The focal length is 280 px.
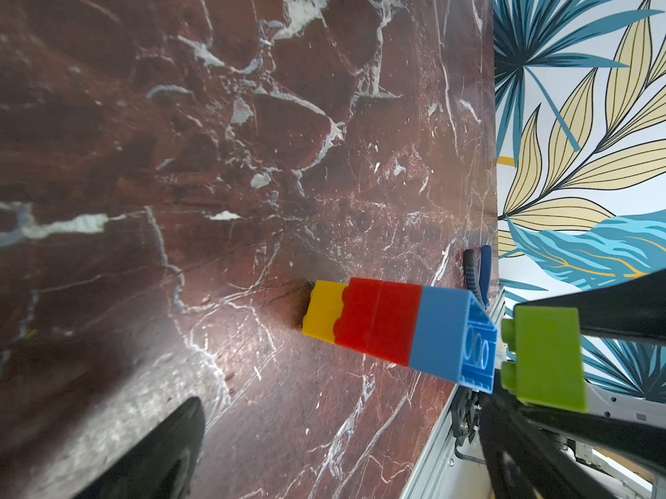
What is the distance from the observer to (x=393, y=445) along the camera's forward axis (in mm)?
272

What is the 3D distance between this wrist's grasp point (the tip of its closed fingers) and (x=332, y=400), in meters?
0.117

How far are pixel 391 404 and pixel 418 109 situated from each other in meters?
0.283

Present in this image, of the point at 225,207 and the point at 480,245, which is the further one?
the point at 480,245

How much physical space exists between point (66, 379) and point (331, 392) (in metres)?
0.147

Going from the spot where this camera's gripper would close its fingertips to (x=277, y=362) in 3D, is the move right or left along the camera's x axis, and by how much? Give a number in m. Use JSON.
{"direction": "left", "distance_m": 0.035}

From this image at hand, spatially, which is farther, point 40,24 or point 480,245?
point 480,245

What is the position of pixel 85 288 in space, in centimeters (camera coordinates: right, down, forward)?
(-8.5, 1.3, 9.9)

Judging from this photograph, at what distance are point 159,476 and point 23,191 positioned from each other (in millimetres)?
88

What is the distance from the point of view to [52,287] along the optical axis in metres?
0.093

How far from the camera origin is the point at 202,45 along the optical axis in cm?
12.6

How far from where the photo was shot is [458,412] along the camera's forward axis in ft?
1.301

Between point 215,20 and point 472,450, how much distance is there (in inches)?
22.65

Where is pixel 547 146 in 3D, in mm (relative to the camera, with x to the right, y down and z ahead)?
(453, -205, 575)

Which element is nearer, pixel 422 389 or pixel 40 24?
pixel 40 24

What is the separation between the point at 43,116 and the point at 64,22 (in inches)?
1.20

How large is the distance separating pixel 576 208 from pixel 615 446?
0.657 m

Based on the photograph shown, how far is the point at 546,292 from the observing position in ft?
2.111

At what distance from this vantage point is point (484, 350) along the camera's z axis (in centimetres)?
12.9

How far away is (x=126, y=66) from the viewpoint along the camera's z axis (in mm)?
106

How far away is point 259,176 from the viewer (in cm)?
15.0

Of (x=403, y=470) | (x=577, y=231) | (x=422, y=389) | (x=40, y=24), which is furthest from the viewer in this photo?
(x=577, y=231)

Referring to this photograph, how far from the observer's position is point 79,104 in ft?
0.318

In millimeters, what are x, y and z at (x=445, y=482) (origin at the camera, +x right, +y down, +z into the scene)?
(156, 300, 380)

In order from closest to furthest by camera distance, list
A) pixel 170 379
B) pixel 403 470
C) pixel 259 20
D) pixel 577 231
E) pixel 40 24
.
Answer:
pixel 40 24, pixel 170 379, pixel 259 20, pixel 403 470, pixel 577 231

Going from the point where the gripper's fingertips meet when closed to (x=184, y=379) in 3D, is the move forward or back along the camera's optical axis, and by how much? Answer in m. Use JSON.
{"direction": "forward", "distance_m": 0.029}

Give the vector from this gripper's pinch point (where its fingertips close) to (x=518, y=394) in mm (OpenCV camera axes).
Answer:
(62, -2, 1)
